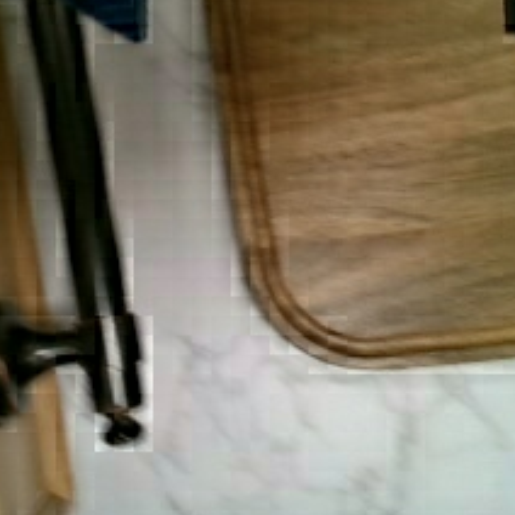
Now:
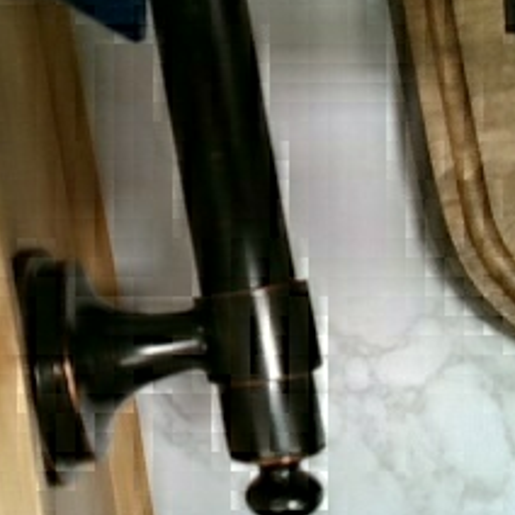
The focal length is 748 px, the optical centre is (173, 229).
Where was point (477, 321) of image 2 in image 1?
[278, 338]
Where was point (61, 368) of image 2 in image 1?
out of view
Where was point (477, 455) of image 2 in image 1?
[278, 424]
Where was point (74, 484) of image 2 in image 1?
[8, 428]
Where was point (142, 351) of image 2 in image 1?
[37, 352]
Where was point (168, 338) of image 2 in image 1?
[55, 349]
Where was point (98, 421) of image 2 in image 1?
[16, 394]
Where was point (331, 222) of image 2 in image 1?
[186, 274]
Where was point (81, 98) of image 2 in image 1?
[23, 194]
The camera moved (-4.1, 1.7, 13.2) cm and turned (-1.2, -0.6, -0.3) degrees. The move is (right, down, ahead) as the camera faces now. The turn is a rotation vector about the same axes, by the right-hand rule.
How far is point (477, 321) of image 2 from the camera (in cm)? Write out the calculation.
Match in image 1: (278, 338)
Lens distortion: small
Corrected for the turn = (278, 338) rotated by (1.2, 0.6, 0.3) degrees = (285, 323)
Parallax in x = 285 - 477 = -192 px
Pixels from centre = 285 - 173 = 112 px
Depth = (focal length * move right - pixels from centre * move ahead) / parallax = (748 * (-4.1) - 112 * 13.2) / (-192) = (-3066.8 - 1478.4) / (-192) = -4545.2 / (-192) = 23.7 cm
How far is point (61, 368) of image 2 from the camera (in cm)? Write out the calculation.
Match in image 1: out of view, so can't triangulate
Depth by eye: about 14.2 cm
